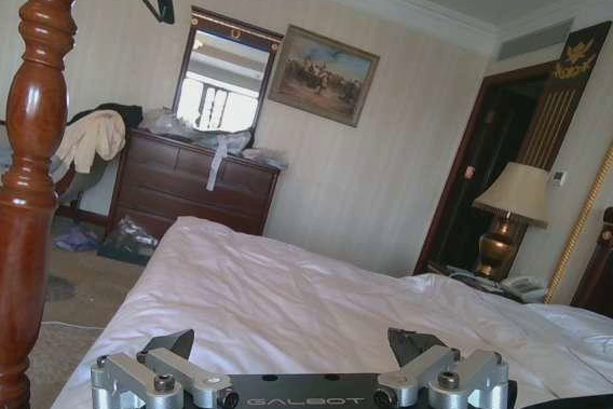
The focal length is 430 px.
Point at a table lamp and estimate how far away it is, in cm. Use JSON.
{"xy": [518, 195], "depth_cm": 249.9}
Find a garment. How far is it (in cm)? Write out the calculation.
Pixel: (98, 134)
Edge pixels: (61, 159), (123, 122)
Size in pixels = sqrt((123 - 61)**2 + (159 - 122)**2) = 72 px
Actual size ~ 47.6 cm
Depth = focal length * actual size / size in pixels = 430 * 47.6 / 72 = 284.3 cm
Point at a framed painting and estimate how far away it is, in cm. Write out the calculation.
Pixel: (324, 77)
Edge pixels: (278, 61), (369, 91)
Size in pixels = sqrt((369 - 278)**2 + (91 - 61)**2) = 96 px
Actual size ~ 81.7 cm
Depth = focal length * actual size / size in pixels = 430 * 81.7 / 96 = 365.9 cm
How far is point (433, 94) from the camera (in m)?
3.737
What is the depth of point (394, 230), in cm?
399.2
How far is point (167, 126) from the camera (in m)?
3.141
